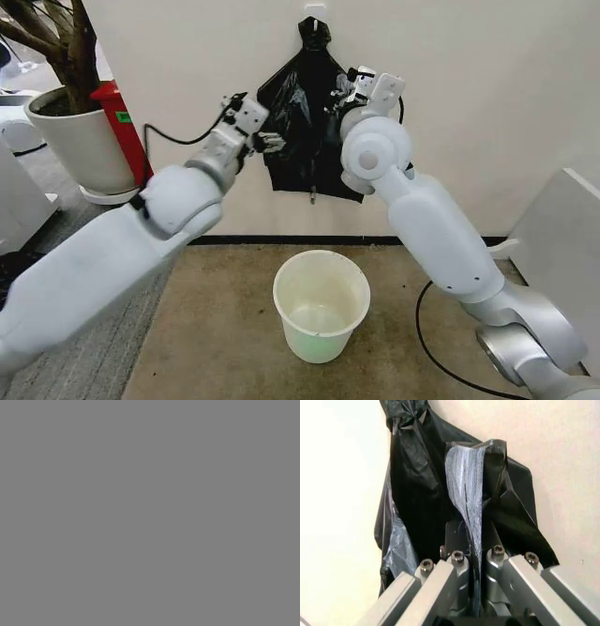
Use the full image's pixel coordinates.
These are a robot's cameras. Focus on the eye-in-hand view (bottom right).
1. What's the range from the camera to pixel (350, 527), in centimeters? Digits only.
31.1
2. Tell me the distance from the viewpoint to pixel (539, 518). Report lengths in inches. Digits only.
10.8
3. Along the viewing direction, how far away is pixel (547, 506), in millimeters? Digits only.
263
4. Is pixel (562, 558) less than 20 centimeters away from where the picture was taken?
no
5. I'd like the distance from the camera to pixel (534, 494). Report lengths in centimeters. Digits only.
25.8
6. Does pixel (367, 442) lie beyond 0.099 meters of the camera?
yes
